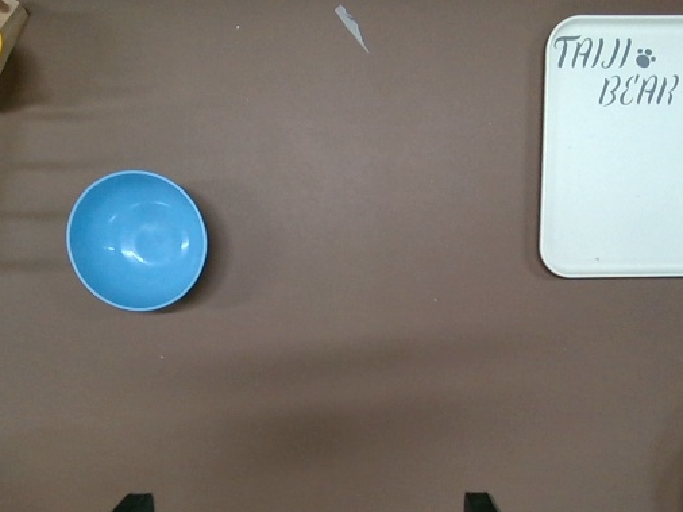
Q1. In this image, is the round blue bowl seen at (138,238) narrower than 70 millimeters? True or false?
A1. false

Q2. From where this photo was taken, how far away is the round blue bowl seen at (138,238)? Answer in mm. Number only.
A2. 536

